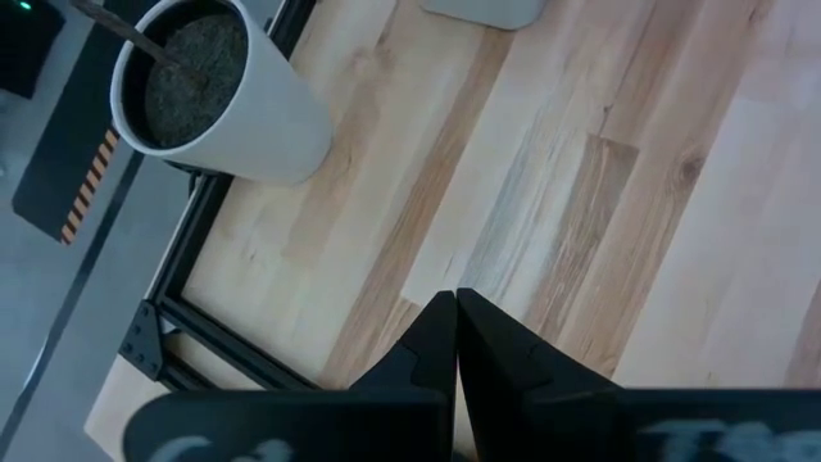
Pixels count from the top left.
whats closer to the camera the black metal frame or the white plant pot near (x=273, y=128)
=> The white plant pot.
